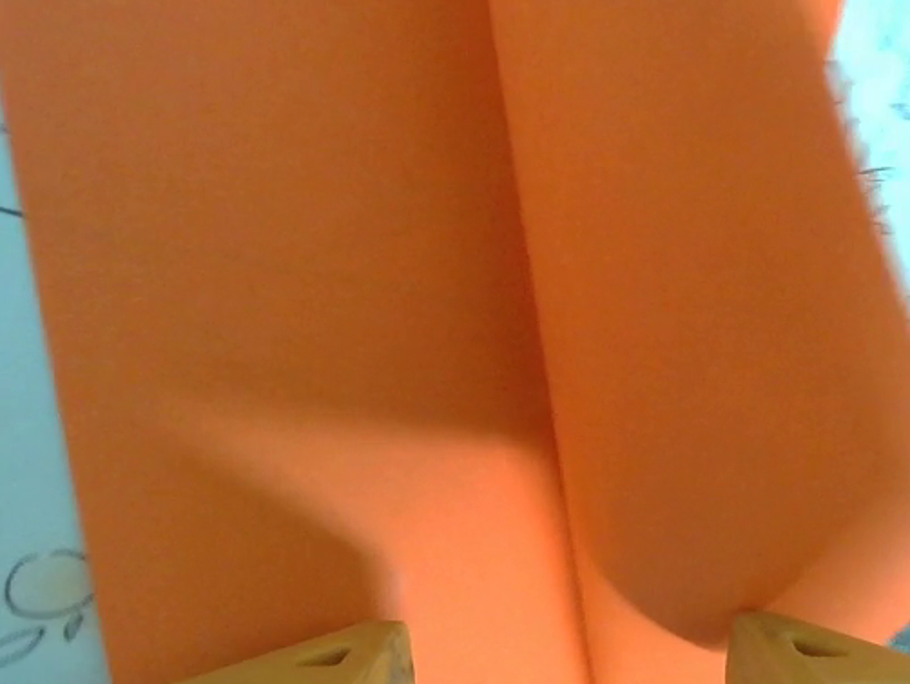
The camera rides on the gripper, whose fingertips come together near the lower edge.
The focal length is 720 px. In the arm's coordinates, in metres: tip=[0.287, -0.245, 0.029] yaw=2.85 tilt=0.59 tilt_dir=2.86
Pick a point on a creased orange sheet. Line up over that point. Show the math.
Creased orange sheet: pixel (472, 307)
Where the gripper would land: (500, 575)
Offset right in the picture: about -0.002 m
Offset up in the picture: about 0.043 m
Picture right, in the arm's axes = (cos(yaw), sin(yaw)) = (cos(2.85), sin(2.85)) = (-0.958, 0.287)
Picture up, in the arm's axes = (-sin(yaw), cos(yaw)) = (-0.287, -0.958)
Move = offset right * picture right + offset up * picture up = -0.002 * (-0.958, 0.287) + 0.043 * (-0.287, -0.958) = (-0.010, -0.042) m
New position = tip + move = (0.287, -0.245) + (-0.010, -0.042) = (0.277, -0.287) m
Length of the move = sqrt((-0.010)^2 + (-0.042)^2) = 0.043 m
Lined up before moving (within 0.02 m)? 0.043 >= 0.02, so no
